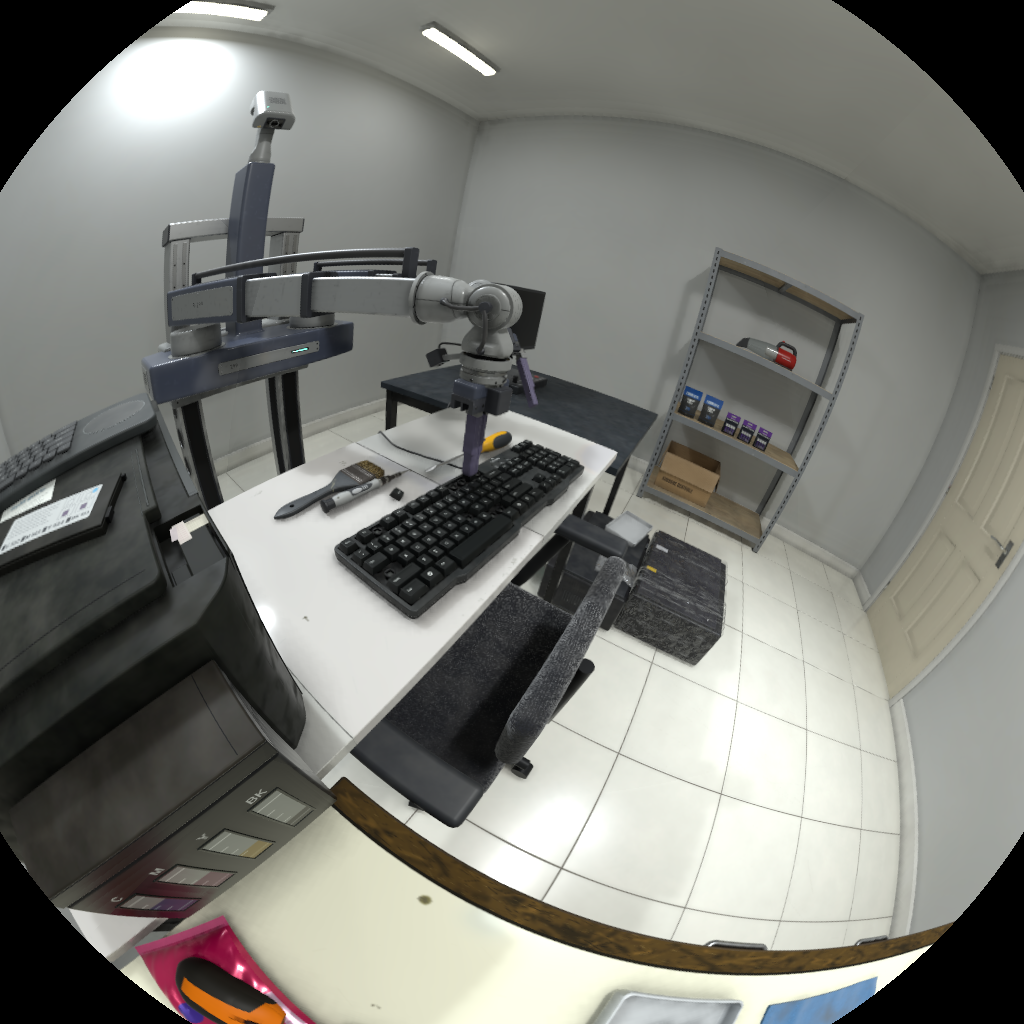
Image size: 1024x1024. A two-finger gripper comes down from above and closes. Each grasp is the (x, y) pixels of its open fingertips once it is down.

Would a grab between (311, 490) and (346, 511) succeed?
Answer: Yes

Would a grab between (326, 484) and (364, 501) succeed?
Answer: Yes

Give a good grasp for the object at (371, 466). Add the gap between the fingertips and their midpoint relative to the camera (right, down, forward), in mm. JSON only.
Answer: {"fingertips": [[320, 485], [356, 507]], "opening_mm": 87, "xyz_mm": [-251, -23, 482]}

